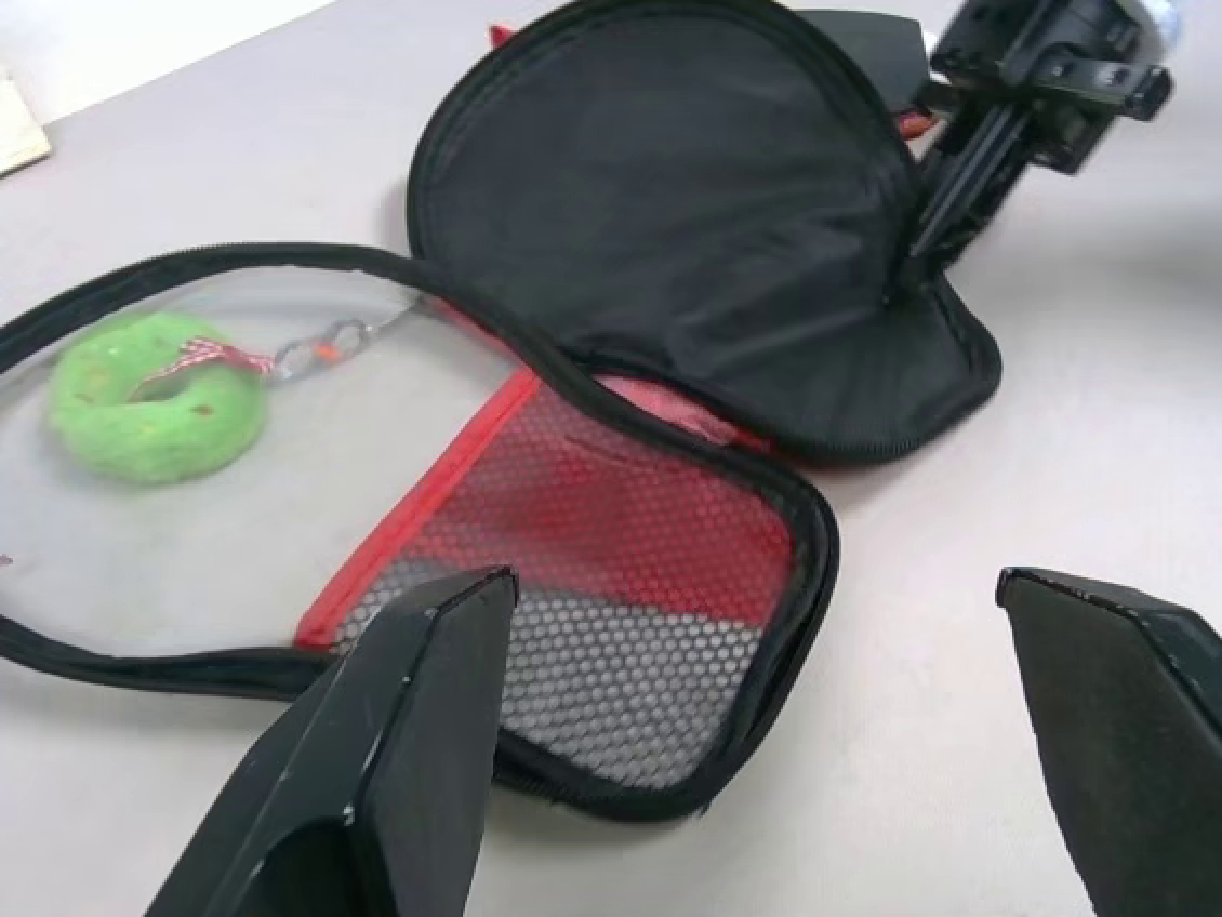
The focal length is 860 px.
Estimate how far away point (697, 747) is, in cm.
20.2
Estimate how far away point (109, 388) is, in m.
0.283
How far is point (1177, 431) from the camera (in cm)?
27.4
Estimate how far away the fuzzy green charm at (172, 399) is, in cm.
28.5
